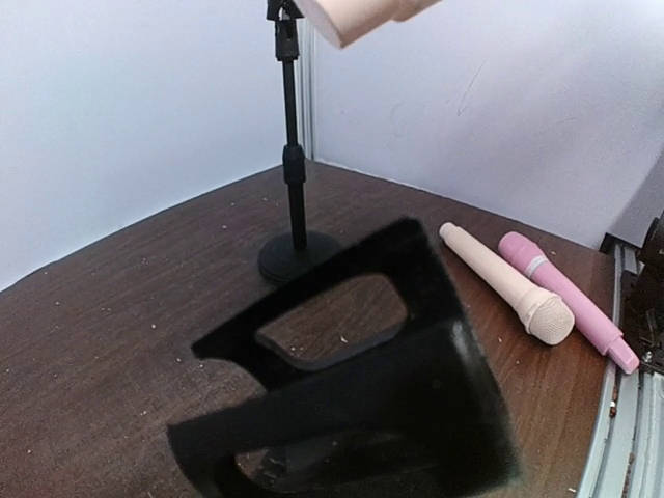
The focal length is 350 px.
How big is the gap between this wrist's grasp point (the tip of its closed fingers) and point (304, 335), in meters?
0.24

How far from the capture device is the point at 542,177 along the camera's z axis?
54.1 cm

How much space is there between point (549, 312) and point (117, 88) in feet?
2.28

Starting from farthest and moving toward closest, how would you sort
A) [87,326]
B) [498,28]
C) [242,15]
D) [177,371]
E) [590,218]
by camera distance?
1. [242,15]
2. [590,218]
3. [498,28]
4. [87,326]
5. [177,371]

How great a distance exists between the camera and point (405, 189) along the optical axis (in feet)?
2.14

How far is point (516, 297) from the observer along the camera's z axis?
33.5 centimetres

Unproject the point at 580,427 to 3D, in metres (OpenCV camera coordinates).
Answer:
(0.205, 0.144, 0.227)

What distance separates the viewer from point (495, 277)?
37.0 centimetres

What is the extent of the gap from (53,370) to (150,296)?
15.2 cm

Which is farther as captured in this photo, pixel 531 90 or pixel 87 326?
pixel 531 90

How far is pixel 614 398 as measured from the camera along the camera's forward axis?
247 mm

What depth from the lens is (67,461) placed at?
0.641 ft

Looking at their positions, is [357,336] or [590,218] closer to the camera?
[357,336]

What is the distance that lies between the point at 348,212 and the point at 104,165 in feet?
1.43

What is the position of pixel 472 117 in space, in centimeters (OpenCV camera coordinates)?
(24.3, -26.1, 57.9)

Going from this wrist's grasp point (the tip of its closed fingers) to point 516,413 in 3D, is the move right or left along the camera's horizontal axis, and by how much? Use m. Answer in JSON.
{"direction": "right", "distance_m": 0.147}

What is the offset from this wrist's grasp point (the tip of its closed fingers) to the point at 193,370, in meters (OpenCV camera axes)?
(-0.137, 0.050, 0.200)

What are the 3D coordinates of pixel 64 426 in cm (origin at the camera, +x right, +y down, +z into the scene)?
(-24.9, 15.1, 22.2)

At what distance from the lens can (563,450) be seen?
0.21 m

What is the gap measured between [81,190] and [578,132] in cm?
84.3

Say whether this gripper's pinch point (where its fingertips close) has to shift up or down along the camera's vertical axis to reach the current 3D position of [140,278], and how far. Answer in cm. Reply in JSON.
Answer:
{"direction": "up", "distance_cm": 2.8}

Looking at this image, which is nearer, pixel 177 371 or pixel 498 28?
pixel 177 371

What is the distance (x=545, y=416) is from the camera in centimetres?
24.3

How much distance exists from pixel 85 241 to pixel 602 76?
0.91 m

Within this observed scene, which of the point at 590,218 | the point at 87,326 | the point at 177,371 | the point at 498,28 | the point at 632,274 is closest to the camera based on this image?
the point at 177,371

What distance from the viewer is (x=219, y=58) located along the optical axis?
0.59m

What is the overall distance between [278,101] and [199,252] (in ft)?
1.50
